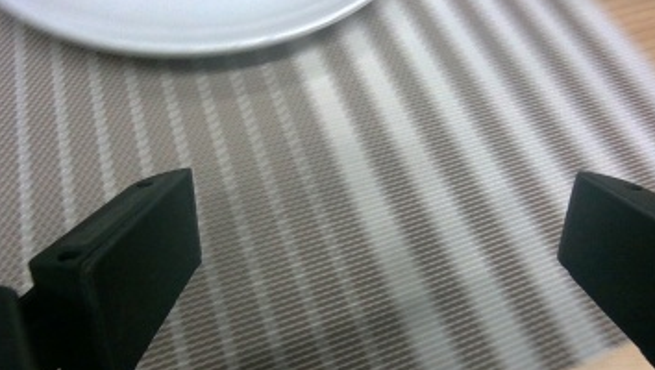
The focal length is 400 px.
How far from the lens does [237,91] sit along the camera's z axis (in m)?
0.16

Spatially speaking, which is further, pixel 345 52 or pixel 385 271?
pixel 345 52

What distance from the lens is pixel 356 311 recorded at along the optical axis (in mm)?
123

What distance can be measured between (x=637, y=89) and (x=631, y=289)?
13.3cm

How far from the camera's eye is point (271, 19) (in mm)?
159

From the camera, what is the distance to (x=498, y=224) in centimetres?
13.7

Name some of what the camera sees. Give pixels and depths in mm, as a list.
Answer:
- striped placemat (367, 230): 134 mm

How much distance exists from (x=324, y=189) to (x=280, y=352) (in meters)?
0.05

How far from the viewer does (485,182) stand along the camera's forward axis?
0.471 ft

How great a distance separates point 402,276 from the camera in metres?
0.13

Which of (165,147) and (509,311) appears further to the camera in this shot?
(165,147)

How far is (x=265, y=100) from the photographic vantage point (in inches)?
6.11

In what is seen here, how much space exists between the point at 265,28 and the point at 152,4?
0.186 feet

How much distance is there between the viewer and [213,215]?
135 mm

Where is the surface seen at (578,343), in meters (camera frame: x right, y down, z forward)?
(0.077, 0.049, 0.121)

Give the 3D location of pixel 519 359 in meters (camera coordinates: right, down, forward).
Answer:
(0.057, 0.052, 0.118)

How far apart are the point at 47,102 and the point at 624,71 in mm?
236
